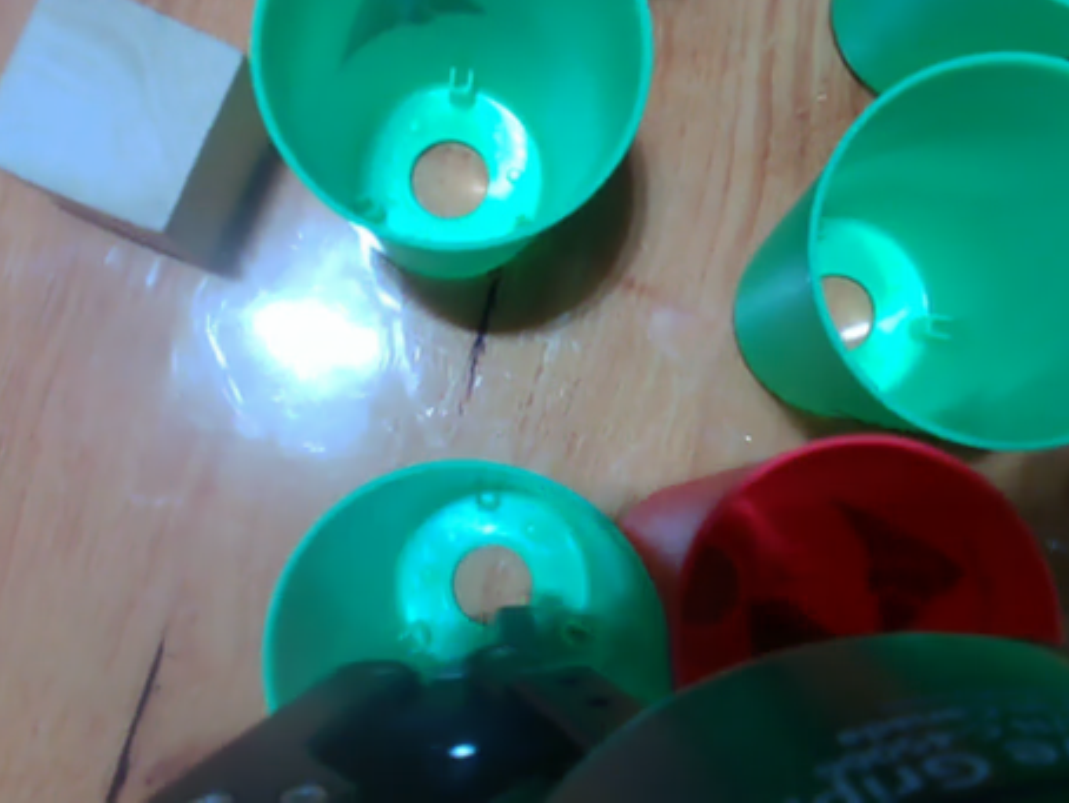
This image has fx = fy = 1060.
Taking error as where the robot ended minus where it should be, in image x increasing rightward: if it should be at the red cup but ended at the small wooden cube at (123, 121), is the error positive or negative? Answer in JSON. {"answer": "negative"}
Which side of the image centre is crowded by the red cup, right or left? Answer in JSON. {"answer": "right"}
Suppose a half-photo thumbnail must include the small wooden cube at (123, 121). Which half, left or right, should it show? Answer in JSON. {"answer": "left"}
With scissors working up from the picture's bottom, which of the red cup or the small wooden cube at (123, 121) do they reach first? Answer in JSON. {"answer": "the red cup"}
